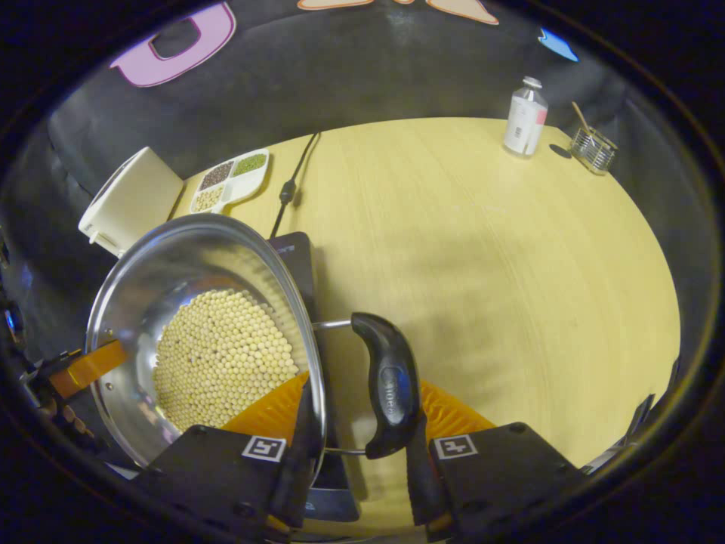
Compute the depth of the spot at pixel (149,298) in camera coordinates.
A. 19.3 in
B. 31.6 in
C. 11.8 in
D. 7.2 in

D. 7.2 in

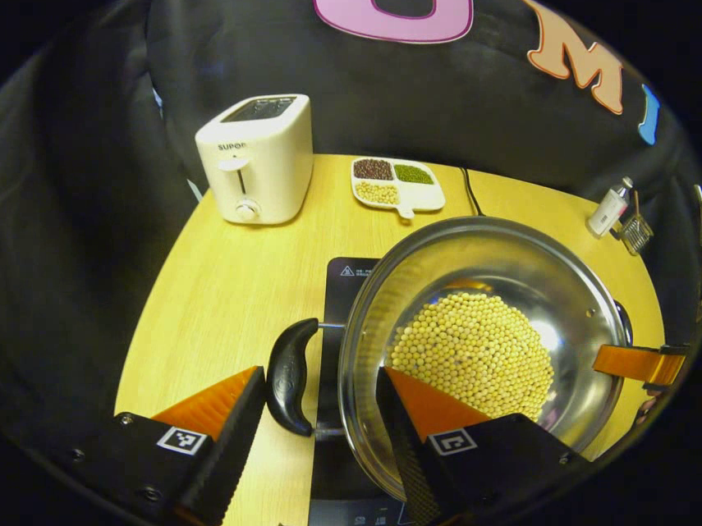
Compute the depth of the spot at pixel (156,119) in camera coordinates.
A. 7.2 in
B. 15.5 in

B. 15.5 in

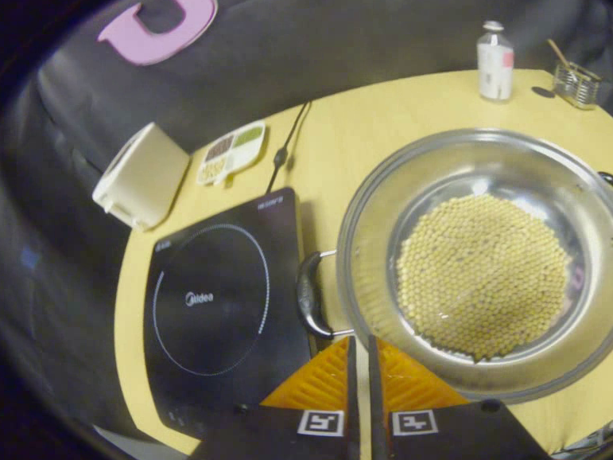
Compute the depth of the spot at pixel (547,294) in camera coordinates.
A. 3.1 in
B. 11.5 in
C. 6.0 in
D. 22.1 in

C. 6.0 in

